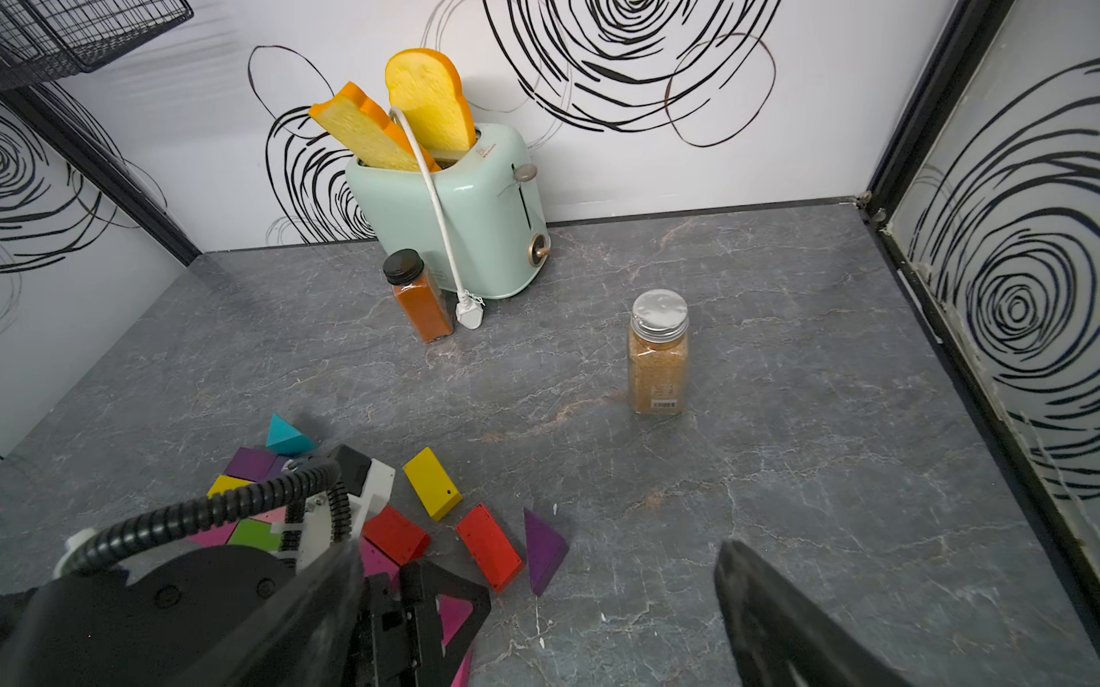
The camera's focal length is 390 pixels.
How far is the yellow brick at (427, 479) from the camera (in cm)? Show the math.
True size ≈ 6.2 cm
Edge pixels: (413, 458), (449, 510)
Size in the image = √((449 − 413)² + (510 − 458)²) = 63 px
Depth = focal length × true size / size in the image = 390 × 6.2 / 63 = 38.4 cm
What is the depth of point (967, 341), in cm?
39.3
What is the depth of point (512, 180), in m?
0.409
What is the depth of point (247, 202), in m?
0.702
